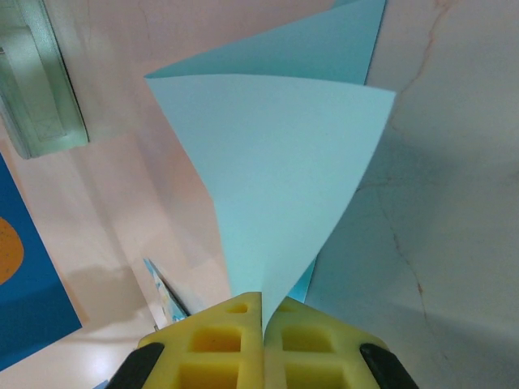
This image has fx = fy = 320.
In the direction the fingers point, how far is the paper near x=278, y=137 ahead of the jaws? [m] Answer in JSON. Answer: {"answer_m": 0.038}
Need the left-right offset of the paper near x=278, y=137 wrt the fingertips. [m] Answer in JSON. Positive means right. Answer: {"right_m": 0.005}
How much up or down, in tool terms, separates the jaws' aim from the paper near x=278, y=137? [m] Answer in JSON. Positive means up. Answer: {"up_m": 0.040}
